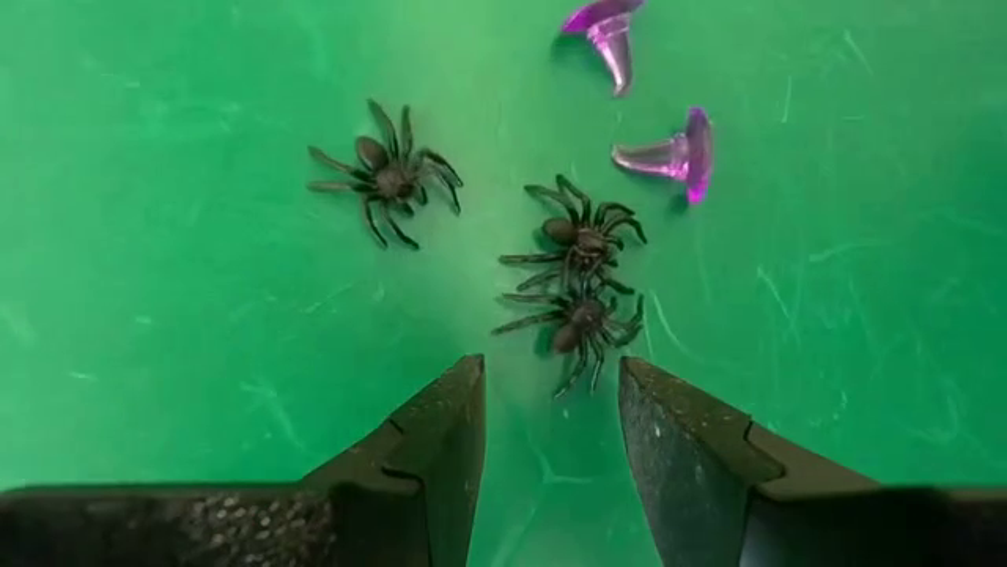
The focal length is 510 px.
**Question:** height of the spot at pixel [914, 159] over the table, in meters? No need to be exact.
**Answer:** 0.00 metres

